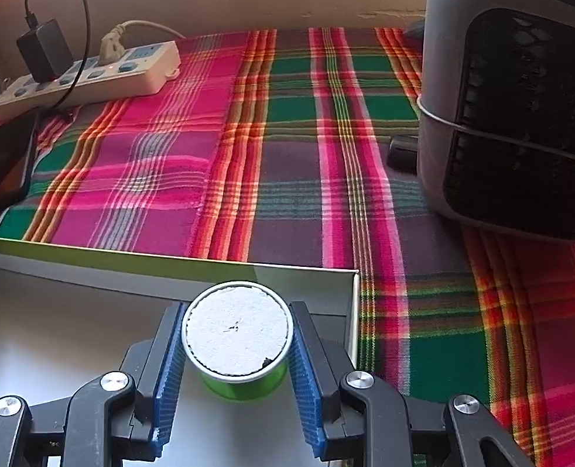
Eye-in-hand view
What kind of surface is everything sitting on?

A multicoloured plaid cloth

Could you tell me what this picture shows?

A gripper holds a green, round object with a white top over a pale, open box or tray, with a power strip and a dark grey device nearby on a colourful plaid cloth.

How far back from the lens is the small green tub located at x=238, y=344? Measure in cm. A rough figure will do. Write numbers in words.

Ten centimetres

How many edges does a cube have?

Twelve edges

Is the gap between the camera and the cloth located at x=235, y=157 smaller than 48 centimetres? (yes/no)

Yes

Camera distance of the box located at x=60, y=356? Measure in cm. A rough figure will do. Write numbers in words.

Fourteen centimetres

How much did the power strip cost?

I can't tell from the photo.

